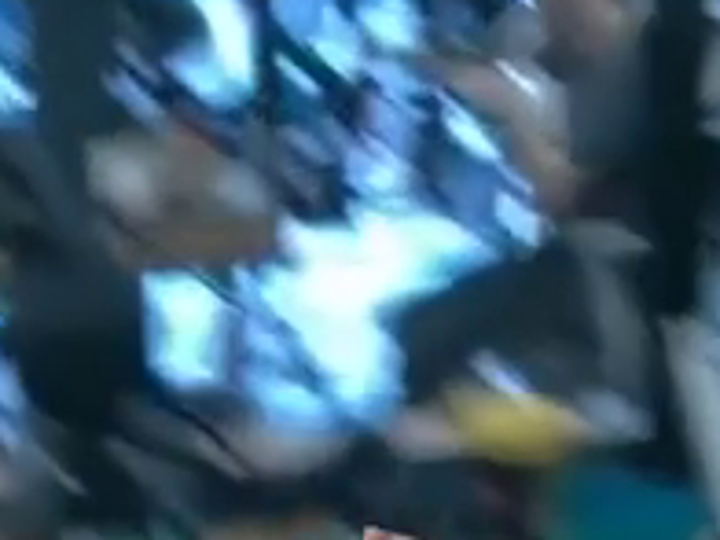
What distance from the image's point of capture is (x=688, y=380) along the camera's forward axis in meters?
0.72

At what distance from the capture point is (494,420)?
56.1 centimetres

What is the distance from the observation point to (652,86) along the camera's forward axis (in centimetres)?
70.5

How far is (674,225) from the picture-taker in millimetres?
718

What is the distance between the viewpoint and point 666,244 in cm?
72.0

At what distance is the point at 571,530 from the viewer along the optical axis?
1.896 ft

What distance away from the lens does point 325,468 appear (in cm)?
73.2

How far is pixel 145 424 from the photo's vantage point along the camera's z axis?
0.72 metres
